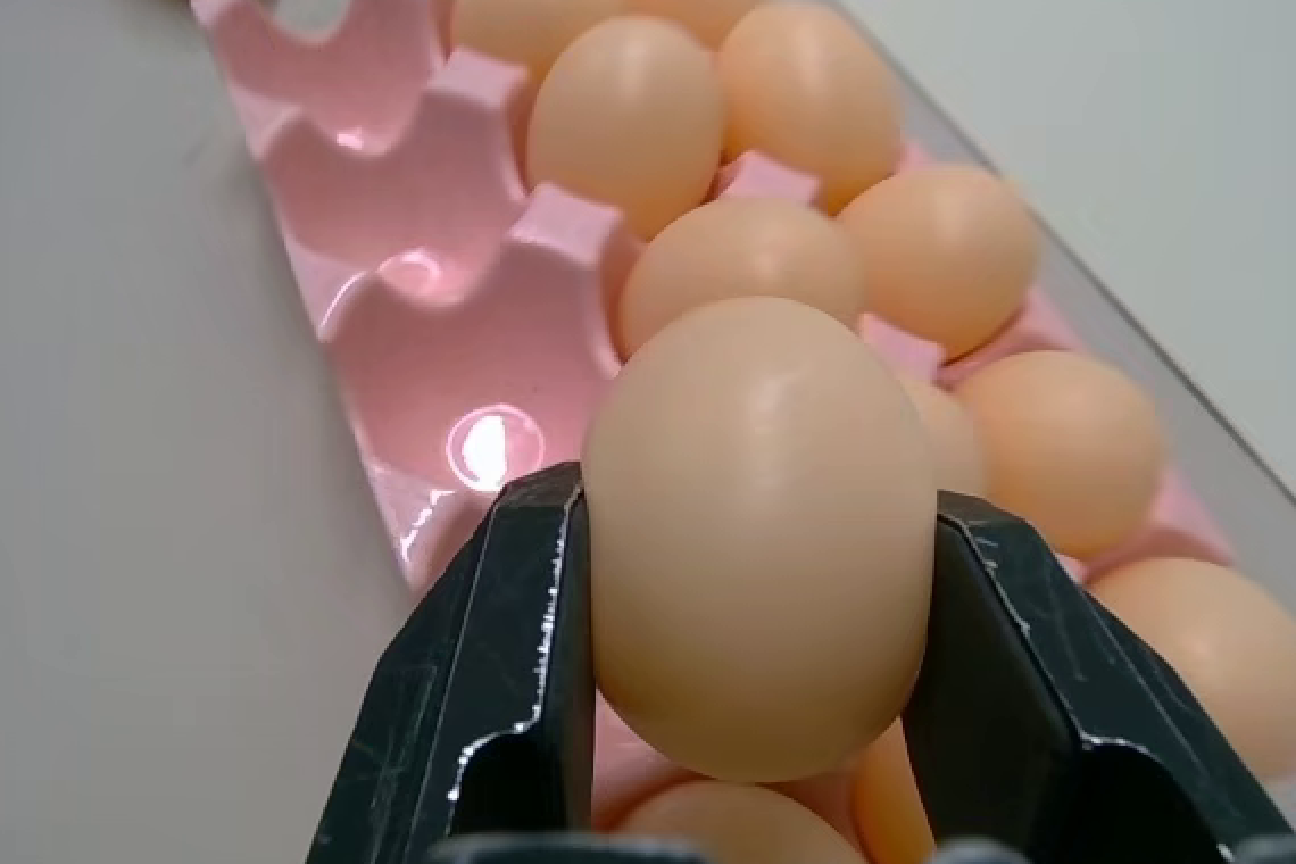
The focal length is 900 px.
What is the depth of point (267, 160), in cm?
17.1
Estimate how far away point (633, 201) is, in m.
0.182
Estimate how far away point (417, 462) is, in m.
0.155
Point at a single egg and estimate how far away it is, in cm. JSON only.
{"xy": [756, 528], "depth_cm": 7.7}
